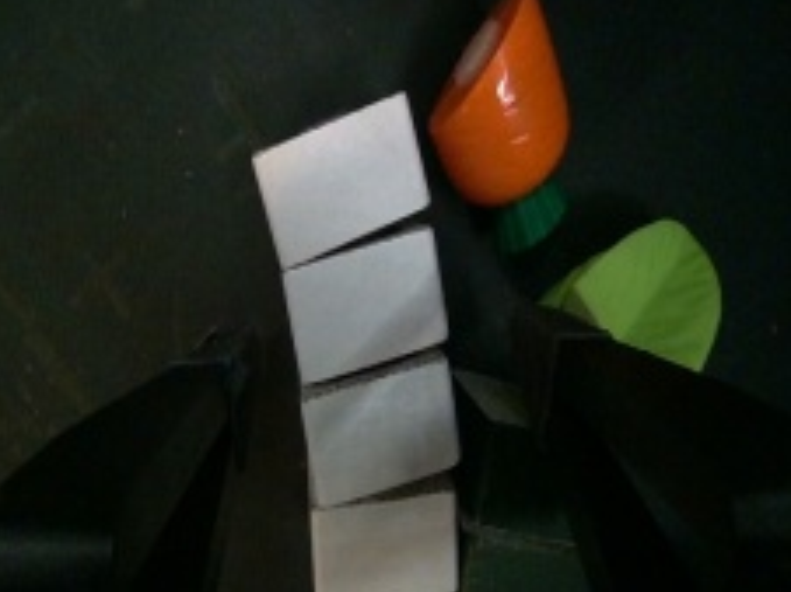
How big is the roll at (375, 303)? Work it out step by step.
Real size ≈ 3.6 cm
Edges: (293, 328), (437, 285)
Size in the image = √((437 - 293)² + (328 - 285)²) = 150 px
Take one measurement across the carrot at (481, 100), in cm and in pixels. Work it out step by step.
Real size ≈ 3.6 cm
Edges: (431, 115), (562, 77)
Size in the image = √((562 - 431)² + (115 - 77)²) = 136 px
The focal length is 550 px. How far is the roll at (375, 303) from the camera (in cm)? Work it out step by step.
Distance = focal length × real size / size in the image = 550 × 3.6 / 150 = 13.2 cm
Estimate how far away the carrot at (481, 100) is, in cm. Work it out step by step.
Distance = focal length × real size / size in the image = 550 × 3.6 / 136 = 14.6 cm
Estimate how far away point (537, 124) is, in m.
0.143
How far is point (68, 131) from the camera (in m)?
0.161
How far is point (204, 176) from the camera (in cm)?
16.6
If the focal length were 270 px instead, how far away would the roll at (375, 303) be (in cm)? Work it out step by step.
Distance = focal length × real size / size in the image = 270 × 3.6 / 150 = 6.5 cm
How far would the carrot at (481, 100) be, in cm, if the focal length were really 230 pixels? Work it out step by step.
Distance = focal length × real size / size in the image = 230 × 3.6 / 136 = 6.1 cm
